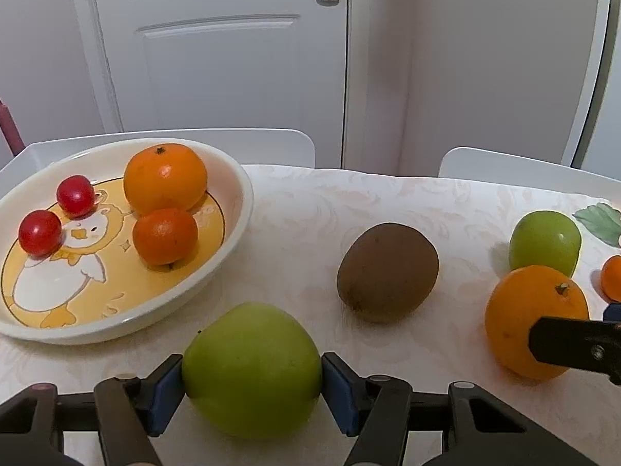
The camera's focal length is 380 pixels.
Q1. With col = int(2 * x / width), which index would the bowl at pixel x=95, y=289 get, column 0 or column 1?
A1. Column 0

Q2. If this image were displayed mirrored, would the bowl at pixel x=95, y=289 show up on the right or left half?
A2. Right

